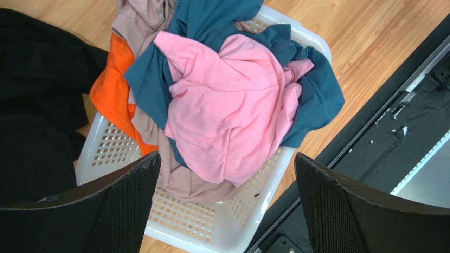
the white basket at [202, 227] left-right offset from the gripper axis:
Left by 1.6 inches.
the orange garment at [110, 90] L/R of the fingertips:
Left.
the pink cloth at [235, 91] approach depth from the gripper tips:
6.3 inches.
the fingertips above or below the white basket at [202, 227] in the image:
Above.
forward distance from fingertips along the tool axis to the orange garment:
5.8 inches.
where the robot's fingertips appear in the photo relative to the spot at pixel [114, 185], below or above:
Above.
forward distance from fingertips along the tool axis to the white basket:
1.1 inches.
